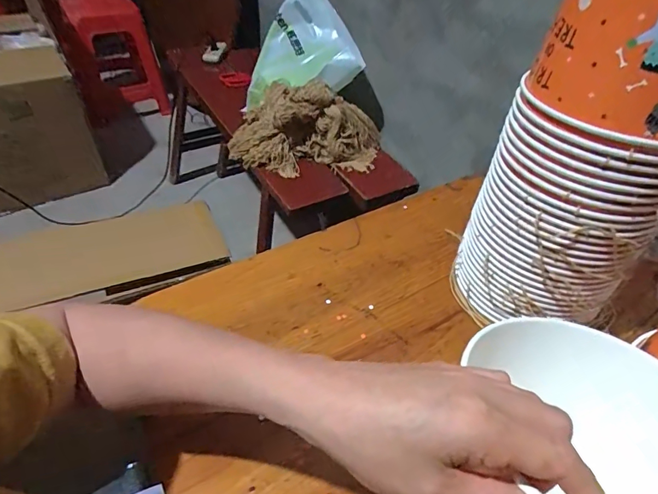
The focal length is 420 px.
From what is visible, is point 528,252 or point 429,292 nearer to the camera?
point 528,252

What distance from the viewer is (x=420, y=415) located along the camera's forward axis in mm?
188

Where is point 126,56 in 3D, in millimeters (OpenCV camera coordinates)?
(-1056, -997, 2237)

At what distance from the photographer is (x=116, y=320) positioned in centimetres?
30.0

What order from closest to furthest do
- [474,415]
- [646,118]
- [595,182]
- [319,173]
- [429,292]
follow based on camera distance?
[474,415] < [646,118] < [595,182] < [429,292] < [319,173]

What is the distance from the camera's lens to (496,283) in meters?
0.437

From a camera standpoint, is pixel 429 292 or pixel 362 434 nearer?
pixel 362 434

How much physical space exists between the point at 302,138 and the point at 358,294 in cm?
62.5

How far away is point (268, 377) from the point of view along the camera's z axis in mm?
233

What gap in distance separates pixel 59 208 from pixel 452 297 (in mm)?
1640

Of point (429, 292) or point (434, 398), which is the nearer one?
point (434, 398)

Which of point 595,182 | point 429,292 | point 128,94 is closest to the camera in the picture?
point 595,182

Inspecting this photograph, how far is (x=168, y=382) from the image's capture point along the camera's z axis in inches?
10.32

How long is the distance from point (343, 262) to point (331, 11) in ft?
3.178

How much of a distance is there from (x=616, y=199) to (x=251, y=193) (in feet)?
5.752

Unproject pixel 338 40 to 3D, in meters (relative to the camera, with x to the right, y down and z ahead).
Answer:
(0.026, -0.558, 1.142)

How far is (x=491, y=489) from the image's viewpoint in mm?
193

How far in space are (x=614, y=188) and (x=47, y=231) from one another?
5.677 feet

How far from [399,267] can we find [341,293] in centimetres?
8.7

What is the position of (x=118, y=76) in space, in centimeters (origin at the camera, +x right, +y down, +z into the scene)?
(-118.9, -96.4, 242.2)

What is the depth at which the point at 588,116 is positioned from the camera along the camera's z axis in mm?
305

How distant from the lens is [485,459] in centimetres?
18.0

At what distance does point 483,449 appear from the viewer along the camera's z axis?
0.587ft
